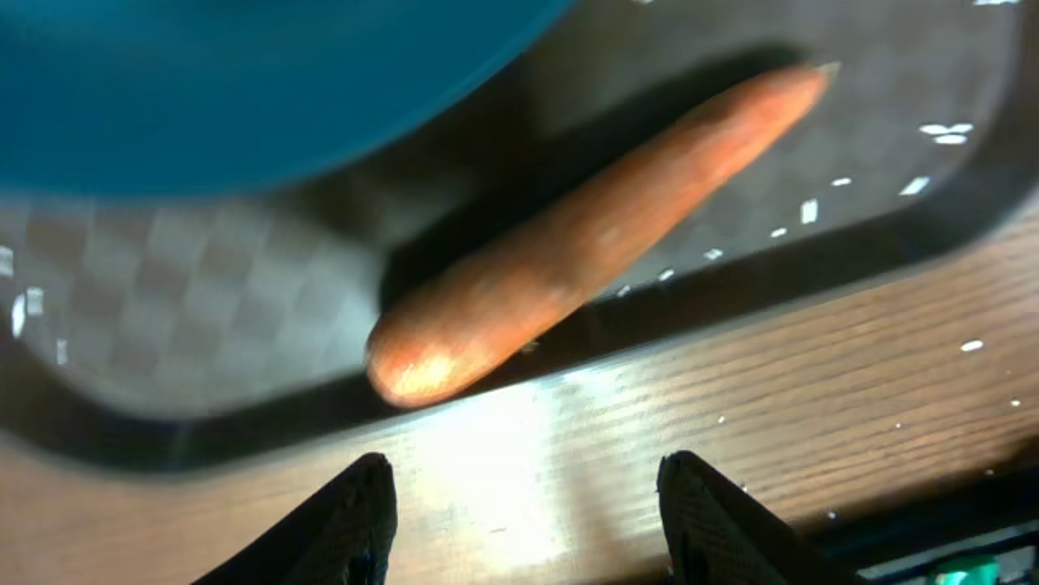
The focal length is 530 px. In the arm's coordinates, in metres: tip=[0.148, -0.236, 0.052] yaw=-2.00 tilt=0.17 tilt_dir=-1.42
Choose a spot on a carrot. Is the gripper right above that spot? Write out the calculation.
Carrot: at (521, 283)
Where the gripper would land: (498, 380)
Error right in the picture ≈ 0.006 m
Error up in the picture ≈ 0.026 m
Picture right, in the arm's axes = (cos(yaw), sin(yaw)) = (cos(-2.00), sin(-2.00)) = (-0.416, -0.909)
Picture up, in the arm's axes = (-sin(yaw), cos(yaw)) = (0.909, -0.416)
Move = error right × picture right + error up × picture up = 0.006 × (-0.416, -0.909) + 0.026 × (0.909, -0.416) = (0.021, -0.016) m
Goal = tip + move = (0.148, -0.236) + (0.021, -0.016) = (0.169, -0.252) m
Length of the move = √(0.021² + (-0.016)²) = 0.026 m
Lined up (within 0.02 m)? 0.026 ≥ 0.02, so no
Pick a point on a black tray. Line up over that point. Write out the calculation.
Black tray: at (182, 366)
Where the gripper would land: (498, 380)
Error right in the picture ≈ -0.083 m
Error up in the picture ≈ -0.005 m, ignoring height (the point only appears above the landing spot because of the viewpoint)
Picture right, in the arm's axes = (cos(yaw), sin(yaw)) = (cos(-2.00), sin(-2.00)) = (-0.416, -0.909)
Picture up, in the arm's axes = (-sin(yaw), cos(yaw)) = (0.909, -0.416)
Move = error right × picture right + error up × picture up = -0.083 × (-0.416, -0.909) + (-0.005) × (0.909, -0.416) = (0.030, 0.078) m
Goal = tip + move = (0.148, -0.236) + (0.030, 0.078) = (0.178, -0.158) m
Length of the move = √(0.030² + 0.078²) = 0.084 m
Lined up before moving (within 0.02 m)? 0.084 ≥ 0.02, so no
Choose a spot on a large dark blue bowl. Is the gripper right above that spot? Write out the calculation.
Large dark blue bowl: at (174, 96)
Where the gripper would land: (498, 380)
Error right in the picture ≈ -0.069 m
Error up in the picture ≈ 0.064 m
Picture right, in the arm's axes = (cos(yaw), sin(yaw)) = (cos(-2.00), sin(-2.00)) = (-0.416, -0.909)
Picture up, in the arm's axes = (-sin(yaw), cos(yaw)) = (0.909, -0.416)
Move = error right × picture right + error up × picture up = -0.069 × (-0.416, -0.909) + 0.064 × (0.909, -0.416) = (0.087, 0.036) m
Goal = tip + move = (0.148, -0.236) + (0.087, 0.036) = (0.235, -0.200) m
Length of the move = √(0.087² + 0.036²) = 0.094 m
Lined up (within 0.02 m)? 0.094 ≥ 0.02, so no
